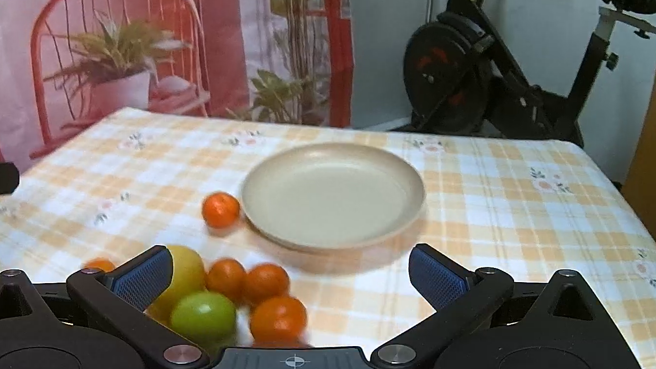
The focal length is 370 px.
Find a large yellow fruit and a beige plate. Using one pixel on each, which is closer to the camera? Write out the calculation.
Large yellow fruit: at (188, 273), depth ≈ 26.7 cm
Beige plate: at (332, 197), depth ≈ 40.4 cm
Comparison: 26.7 < 40.4
Answer: large yellow fruit
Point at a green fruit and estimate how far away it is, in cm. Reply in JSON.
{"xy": [204, 317], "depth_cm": 23.4}
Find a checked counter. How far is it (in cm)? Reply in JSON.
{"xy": [527, 236], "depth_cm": 31.5}
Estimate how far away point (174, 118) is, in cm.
65.8
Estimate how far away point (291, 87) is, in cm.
103.9
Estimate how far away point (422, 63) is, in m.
1.42
